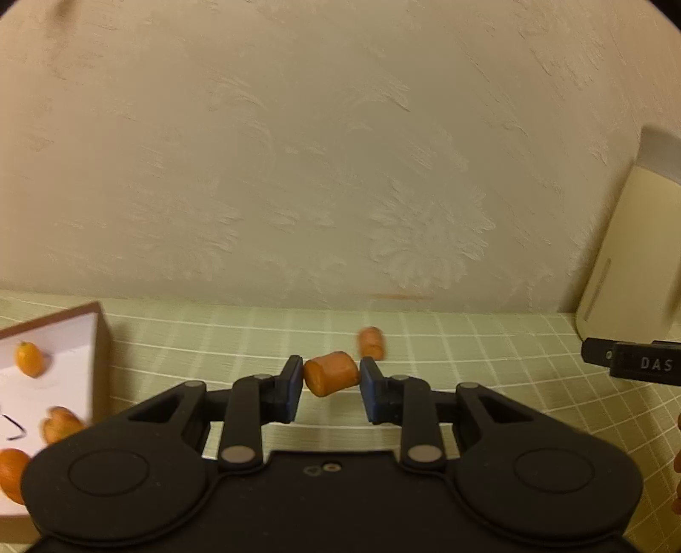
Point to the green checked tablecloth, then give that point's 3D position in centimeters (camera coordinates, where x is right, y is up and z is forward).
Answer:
[496,361], at (15.6, -7.0, 27.0)

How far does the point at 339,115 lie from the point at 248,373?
0.237 metres

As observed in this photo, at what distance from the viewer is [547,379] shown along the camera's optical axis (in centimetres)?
24.7

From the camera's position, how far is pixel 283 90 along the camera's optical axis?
0.791ft

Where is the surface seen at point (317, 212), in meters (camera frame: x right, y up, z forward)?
(-0.016, 0.074, 0.301)

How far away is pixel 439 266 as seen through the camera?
33.1 cm

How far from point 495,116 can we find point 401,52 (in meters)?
0.109

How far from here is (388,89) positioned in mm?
241

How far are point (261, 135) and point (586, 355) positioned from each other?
1.071 ft

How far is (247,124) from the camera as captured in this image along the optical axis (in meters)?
0.256

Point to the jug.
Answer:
[634,264]

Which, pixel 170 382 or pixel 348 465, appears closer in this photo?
pixel 348 465

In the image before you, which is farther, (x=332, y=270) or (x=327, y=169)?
(x=332, y=270)

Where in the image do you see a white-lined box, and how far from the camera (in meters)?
[64, 340], 0.230 meters

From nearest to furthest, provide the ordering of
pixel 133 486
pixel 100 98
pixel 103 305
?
1. pixel 133 486
2. pixel 100 98
3. pixel 103 305

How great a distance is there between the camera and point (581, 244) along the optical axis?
311 millimetres

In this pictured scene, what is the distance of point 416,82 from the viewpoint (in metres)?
0.236

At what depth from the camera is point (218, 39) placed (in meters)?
0.210

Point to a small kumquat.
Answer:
(30, 360)

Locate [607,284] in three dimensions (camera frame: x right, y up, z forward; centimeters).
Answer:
(30.0, 0.5, 25.2)

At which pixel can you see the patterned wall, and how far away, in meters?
(341, 149), 0.271 meters

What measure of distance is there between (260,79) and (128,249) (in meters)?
0.239
